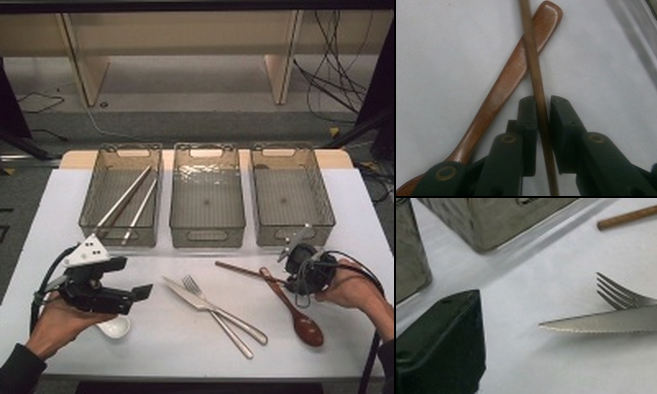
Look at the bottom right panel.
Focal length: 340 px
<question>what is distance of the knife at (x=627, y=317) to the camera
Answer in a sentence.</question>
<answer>The photo places the knife at (x=627, y=317) at a depth of 0.221 meters.</answer>
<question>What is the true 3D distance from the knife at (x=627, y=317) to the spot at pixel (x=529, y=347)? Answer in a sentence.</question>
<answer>The 3D distance between the knife at (x=627, y=317) and the spot at pixel (x=529, y=347) comes to 0.067 meters.</answer>
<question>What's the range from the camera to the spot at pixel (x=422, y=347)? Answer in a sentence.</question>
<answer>From the viewpoint of this photo, the spot at pixel (x=422, y=347) is 0.074 meters away.</answer>
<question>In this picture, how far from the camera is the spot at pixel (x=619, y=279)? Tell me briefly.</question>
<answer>The depth of the spot at pixel (x=619, y=279) is 0.257 meters.</answer>
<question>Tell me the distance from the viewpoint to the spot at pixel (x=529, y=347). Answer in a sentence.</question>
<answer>The z-distance from the camera to the spot at pixel (x=529, y=347) is 0.225 meters.</answer>
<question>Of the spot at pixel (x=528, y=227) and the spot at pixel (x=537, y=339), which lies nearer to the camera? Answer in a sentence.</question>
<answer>The nearer to the camera, of the spot at pixel (x=528, y=227) and the spot at pixel (x=537, y=339), is the spot at pixel (x=537, y=339).</answer>
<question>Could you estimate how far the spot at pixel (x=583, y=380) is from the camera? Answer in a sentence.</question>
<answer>Along the camera's viewing axis, the spot at pixel (x=583, y=380) is 0.211 meters out.</answer>
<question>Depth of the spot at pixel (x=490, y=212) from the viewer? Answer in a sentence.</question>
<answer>The z-distance from the camera to the spot at pixel (x=490, y=212) is 0.239 meters.</answer>
